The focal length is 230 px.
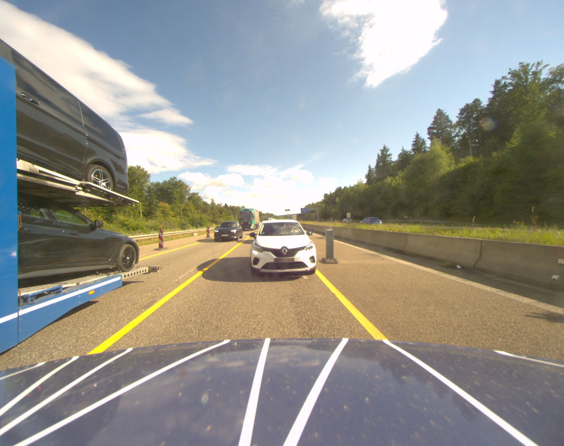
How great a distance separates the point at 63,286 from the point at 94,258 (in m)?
0.83

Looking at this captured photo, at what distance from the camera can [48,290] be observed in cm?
392

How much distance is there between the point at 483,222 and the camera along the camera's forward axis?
3121 cm

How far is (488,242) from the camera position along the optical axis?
6968 mm

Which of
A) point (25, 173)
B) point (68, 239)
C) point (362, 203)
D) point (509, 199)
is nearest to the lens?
point (25, 173)

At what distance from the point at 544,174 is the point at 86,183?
38.7 m

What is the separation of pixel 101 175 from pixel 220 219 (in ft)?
236

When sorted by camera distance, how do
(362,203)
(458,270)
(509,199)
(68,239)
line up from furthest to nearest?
1. (362,203)
2. (509,199)
3. (458,270)
4. (68,239)

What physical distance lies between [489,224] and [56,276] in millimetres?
39560

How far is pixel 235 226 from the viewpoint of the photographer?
19970 mm

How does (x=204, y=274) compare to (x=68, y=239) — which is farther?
(x=204, y=274)

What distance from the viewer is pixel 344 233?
19.0 m

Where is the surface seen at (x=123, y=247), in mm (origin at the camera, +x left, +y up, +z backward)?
(3691, -573, -5068)

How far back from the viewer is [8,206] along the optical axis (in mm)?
2454

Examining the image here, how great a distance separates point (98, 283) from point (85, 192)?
2198 millimetres

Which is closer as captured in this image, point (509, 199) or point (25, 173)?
point (25, 173)

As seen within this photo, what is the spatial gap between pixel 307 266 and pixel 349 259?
13.0 ft

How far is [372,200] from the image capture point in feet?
211

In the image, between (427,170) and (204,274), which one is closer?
(204,274)

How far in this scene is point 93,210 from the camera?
4659mm

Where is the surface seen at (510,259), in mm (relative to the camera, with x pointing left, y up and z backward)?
(-5495, -882, -5915)

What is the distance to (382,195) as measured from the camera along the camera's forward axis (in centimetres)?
5894

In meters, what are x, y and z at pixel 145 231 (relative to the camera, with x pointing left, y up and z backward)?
(18.17, -1.20, -29.11)
